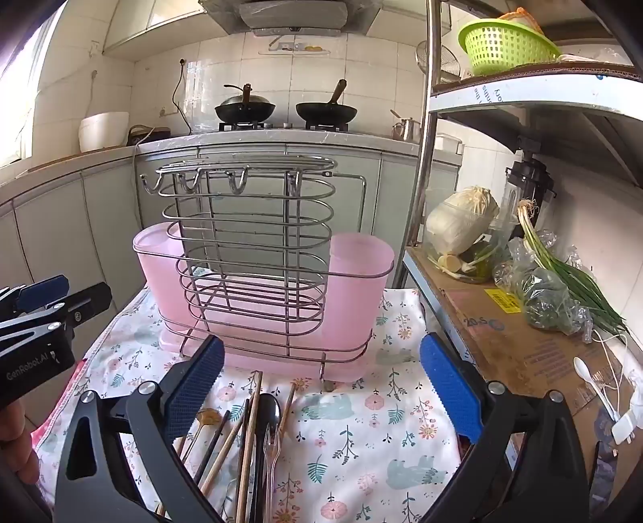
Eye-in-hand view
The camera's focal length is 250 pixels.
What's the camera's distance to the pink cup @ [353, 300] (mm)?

213 millimetres

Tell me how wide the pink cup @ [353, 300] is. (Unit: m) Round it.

0.05 metres

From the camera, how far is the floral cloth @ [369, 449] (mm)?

199 millimetres

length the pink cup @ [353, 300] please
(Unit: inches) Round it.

5 inches

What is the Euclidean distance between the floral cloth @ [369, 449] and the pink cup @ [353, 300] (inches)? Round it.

6 inches

